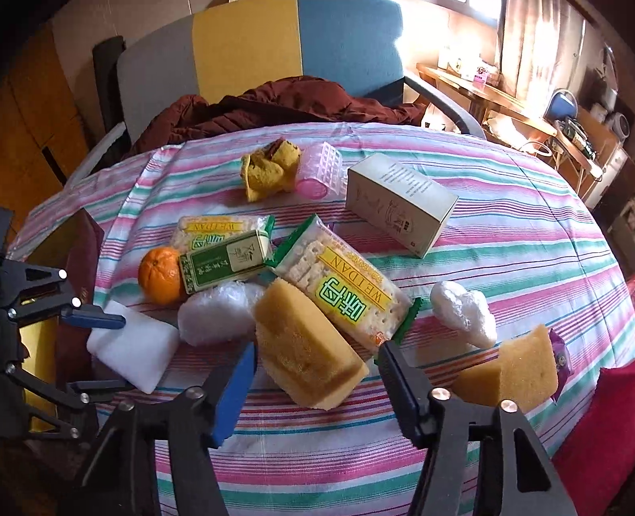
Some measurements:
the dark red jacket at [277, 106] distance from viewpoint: 42.5 cm
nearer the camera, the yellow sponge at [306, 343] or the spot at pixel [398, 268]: the yellow sponge at [306, 343]
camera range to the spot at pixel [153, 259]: 16.6 cm
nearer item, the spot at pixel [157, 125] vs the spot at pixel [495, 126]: the spot at pixel [157, 125]
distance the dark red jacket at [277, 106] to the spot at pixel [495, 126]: 88.0 cm
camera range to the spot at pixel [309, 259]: 16.5 cm
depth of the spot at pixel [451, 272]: 21.1 cm
